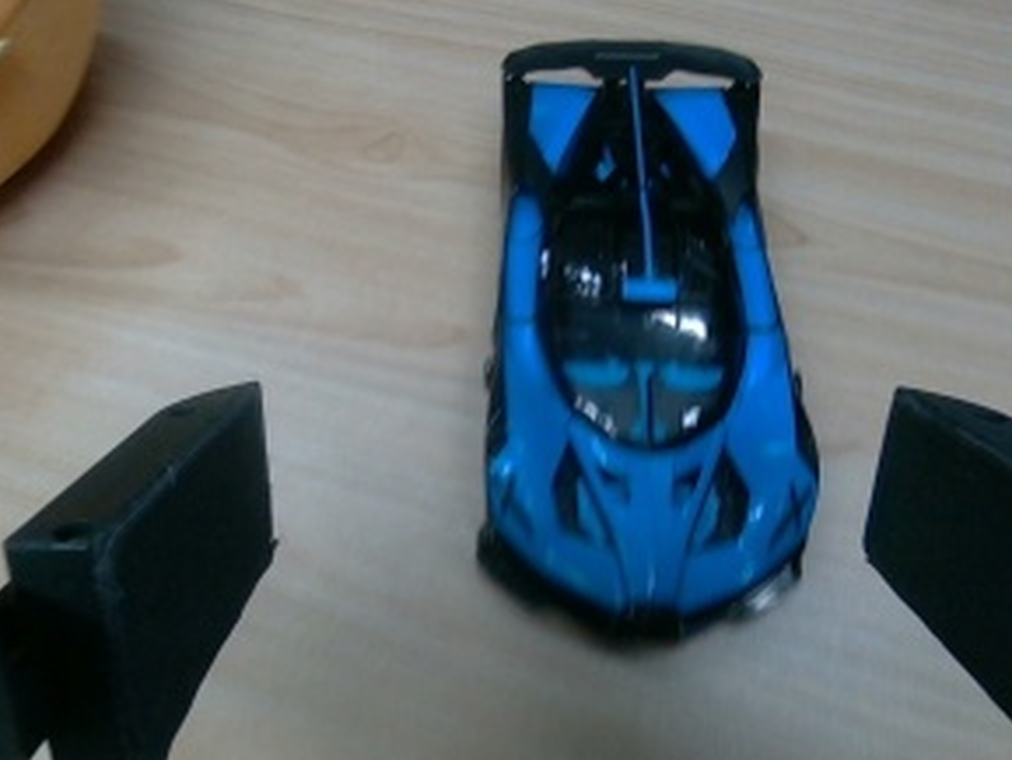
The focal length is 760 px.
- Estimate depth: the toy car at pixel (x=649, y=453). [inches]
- approx. 5.8 inches
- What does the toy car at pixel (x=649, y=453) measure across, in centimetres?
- approx. 6.2 centimetres
